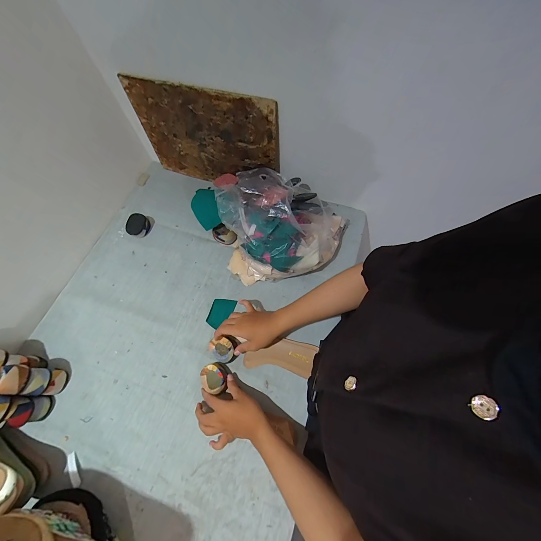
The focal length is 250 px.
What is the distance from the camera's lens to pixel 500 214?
236 mm

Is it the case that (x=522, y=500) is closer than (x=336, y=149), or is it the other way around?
(x=522, y=500)

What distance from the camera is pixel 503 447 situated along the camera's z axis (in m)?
0.151

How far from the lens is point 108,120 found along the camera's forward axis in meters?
0.664

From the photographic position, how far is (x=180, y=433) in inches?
19.89

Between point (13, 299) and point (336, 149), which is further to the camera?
point (13, 299)

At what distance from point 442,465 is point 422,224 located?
0.632 metres

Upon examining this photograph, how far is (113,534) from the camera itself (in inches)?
17.27

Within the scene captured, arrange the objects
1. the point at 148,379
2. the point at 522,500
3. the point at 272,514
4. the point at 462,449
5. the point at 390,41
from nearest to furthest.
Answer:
the point at 522,500 → the point at 462,449 → the point at 390,41 → the point at 272,514 → the point at 148,379

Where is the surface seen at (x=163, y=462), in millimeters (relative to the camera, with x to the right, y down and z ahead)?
(-206, 371, 484)

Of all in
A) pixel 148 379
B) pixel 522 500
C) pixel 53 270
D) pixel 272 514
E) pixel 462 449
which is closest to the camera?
pixel 522 500

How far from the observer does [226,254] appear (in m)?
0.662

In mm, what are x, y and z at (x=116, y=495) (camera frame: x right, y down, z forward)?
(-287, 421, 468)

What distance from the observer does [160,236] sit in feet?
2.279

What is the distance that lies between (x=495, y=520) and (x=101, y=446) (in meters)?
0.622

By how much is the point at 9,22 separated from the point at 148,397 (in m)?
0.789

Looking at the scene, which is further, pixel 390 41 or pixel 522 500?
pixel 390 41

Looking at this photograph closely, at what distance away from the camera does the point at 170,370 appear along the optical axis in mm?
549

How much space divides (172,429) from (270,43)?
2.413 ft

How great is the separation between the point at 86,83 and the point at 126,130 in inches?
4.71

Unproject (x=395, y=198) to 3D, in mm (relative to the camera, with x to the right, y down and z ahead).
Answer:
(307, -178, 615)

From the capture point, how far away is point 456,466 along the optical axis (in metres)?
0.162

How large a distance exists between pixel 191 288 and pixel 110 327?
0.207 meters
